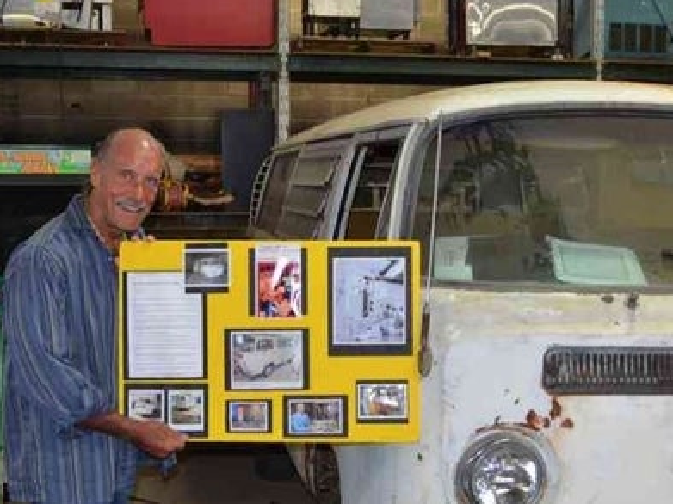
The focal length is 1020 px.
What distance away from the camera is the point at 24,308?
9.07 feet

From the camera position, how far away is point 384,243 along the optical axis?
8.82 ft

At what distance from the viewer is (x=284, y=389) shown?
2714 mm

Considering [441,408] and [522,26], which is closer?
[441,408]

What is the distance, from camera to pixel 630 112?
10.6ft

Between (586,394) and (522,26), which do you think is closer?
(586,394)

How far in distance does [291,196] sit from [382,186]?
42.7 inches

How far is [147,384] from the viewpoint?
107 inches

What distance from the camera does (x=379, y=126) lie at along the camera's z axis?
145 inches

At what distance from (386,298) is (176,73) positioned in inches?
229

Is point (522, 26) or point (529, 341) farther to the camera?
point (522, 26)

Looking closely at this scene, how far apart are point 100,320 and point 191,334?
1.15 feet

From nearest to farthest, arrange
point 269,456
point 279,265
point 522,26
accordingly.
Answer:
point 279,265
point 269,456
point 522,26

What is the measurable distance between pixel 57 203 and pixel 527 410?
15.9 ft

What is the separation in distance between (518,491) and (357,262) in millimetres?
761

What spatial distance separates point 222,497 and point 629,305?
11.8 ft

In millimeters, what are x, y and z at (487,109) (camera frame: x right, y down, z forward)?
(476, -449, 3198)

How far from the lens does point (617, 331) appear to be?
9.17 ft

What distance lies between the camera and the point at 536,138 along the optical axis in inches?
126

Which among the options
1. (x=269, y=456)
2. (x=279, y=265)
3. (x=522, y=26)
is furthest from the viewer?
(x=522, y=26)

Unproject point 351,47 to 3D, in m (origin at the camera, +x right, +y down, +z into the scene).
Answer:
(0.12, -1.60, 8.02)

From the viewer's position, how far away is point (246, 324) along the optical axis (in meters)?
2.72

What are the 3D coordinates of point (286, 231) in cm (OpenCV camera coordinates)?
(-23, -10, 478)
